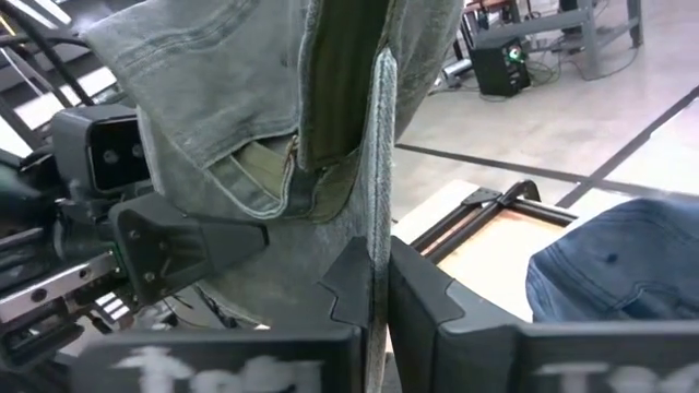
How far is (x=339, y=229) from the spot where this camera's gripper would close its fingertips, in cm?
4.4

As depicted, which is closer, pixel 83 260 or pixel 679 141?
pixel 83 260

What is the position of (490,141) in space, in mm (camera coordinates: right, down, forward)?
(1115, -416, 2752)

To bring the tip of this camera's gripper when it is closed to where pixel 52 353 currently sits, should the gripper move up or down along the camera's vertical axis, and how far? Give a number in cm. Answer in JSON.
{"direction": "down", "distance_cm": 5.8}

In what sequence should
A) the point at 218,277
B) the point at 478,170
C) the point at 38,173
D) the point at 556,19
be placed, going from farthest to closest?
1. the point at 556,19
2. the point at 478,170
3. the point at 38,173
4. the point at 218,277

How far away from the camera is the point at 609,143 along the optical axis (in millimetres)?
2087

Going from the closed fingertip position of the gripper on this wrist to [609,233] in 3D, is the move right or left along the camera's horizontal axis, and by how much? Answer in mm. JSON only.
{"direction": "right", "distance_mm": 235}

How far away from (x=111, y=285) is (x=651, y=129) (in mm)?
2654

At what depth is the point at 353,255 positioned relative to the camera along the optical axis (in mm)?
89

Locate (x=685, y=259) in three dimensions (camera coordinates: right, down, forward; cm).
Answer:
(27.9, 5.3, 29.1)

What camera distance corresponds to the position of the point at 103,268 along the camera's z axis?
0.592 ft

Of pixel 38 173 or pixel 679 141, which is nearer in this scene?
pixel 38 173

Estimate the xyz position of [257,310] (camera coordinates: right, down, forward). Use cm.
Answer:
(-4.8, 6.1, 18.7)

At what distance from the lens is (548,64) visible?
3.103m

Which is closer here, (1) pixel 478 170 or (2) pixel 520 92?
(1) pixel 478 170

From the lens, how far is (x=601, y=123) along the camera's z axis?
89.70 inches

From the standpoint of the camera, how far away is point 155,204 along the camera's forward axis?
0.188 m

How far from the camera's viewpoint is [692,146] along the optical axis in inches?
69.75

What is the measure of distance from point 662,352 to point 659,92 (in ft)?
10.067

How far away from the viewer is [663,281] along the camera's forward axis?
1.027 feet

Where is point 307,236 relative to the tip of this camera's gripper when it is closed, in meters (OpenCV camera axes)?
(-0.029, 0.001, 0.056)

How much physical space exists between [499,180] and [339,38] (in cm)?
235.7

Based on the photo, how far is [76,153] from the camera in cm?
20.4

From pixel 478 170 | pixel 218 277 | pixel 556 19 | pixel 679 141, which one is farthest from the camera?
pixel 556 19

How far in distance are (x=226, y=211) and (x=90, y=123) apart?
0.097 meters

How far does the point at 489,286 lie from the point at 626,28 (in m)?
3.265
